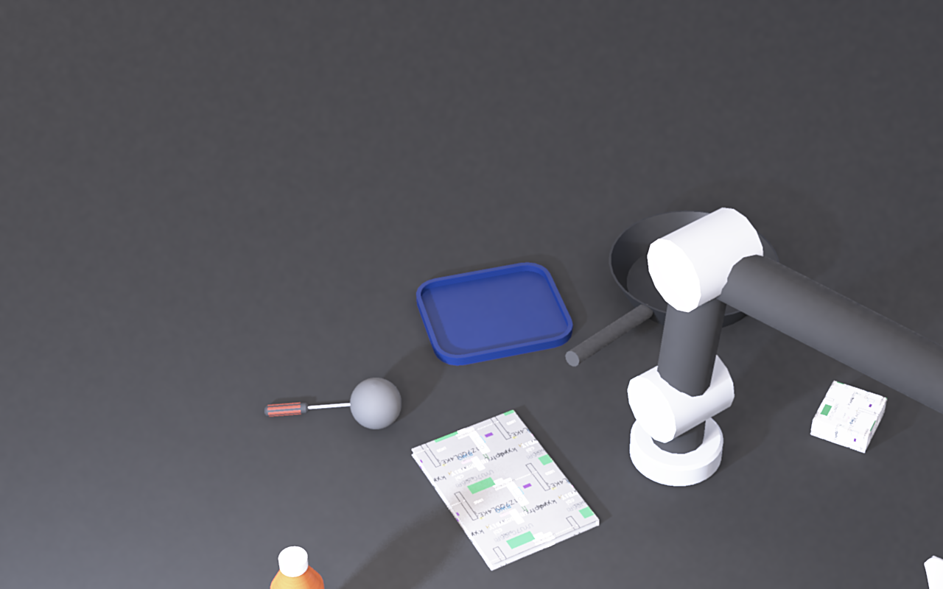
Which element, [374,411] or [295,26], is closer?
[374,411]

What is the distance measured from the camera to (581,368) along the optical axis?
7.116 feet

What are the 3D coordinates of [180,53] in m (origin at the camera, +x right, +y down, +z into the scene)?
(-0.508, -0.421, 2.803)

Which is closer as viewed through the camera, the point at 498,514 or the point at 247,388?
the point at 498,514

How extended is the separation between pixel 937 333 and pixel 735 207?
37.9 cm

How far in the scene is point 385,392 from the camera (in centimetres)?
205.2

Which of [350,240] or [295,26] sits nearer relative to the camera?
[350,240]

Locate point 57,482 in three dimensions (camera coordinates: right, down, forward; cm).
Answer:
(-52.3, 23.8, 202.9)

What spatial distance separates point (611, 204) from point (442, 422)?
528 mm

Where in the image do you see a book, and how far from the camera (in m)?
[504, 489], 1.989 m

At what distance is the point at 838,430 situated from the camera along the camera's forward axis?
6.681ft

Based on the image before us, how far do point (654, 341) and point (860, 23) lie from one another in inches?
36.69

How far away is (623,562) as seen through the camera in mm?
1910

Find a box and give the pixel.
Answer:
(849, 416)

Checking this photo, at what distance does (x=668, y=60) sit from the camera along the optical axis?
9.026ft

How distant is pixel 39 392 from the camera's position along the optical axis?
2.15 metres

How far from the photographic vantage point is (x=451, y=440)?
6.742ft

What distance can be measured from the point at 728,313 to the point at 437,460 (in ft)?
1.61

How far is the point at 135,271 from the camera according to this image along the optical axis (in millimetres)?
2347
